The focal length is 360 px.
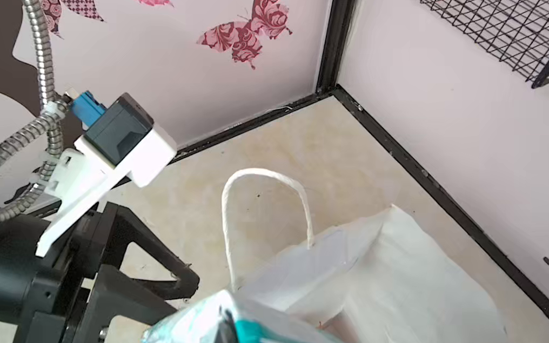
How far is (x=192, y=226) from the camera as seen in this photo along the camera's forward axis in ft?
1.87

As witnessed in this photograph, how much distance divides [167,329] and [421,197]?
0.59m

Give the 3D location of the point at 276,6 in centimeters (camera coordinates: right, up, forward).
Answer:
(0.2, 26.7, 60.5)

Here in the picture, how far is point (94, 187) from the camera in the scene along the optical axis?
200mm

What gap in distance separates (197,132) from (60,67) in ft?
0.93

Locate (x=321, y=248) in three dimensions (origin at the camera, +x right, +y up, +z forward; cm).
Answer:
(3.4, -5.5, 29.5)

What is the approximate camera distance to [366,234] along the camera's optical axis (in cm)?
31.4

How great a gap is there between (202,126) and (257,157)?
0.450ft

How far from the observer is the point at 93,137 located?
0.631ft

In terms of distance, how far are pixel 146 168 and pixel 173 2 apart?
380 mm

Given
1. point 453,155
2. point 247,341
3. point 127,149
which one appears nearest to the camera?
point 247,341

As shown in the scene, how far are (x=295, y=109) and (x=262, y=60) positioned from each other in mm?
127

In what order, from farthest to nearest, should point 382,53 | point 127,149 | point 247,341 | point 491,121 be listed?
point 382,53 > point 491,121 > point 127,149 > point 247,341

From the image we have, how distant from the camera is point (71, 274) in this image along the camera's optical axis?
0.20 metres

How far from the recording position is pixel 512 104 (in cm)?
51.8

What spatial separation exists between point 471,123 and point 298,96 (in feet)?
1.13

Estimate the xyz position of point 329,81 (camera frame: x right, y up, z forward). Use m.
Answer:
(0.113, 0.184, 0.785)

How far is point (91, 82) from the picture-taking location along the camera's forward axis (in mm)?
519

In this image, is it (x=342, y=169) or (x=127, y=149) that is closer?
(x=127, y=149)

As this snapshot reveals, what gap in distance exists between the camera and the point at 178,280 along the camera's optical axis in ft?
0.92

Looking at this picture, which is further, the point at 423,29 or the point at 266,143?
the point at 266,143

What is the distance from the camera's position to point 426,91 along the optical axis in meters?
0.62

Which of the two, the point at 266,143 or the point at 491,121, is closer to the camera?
the point at 491,121
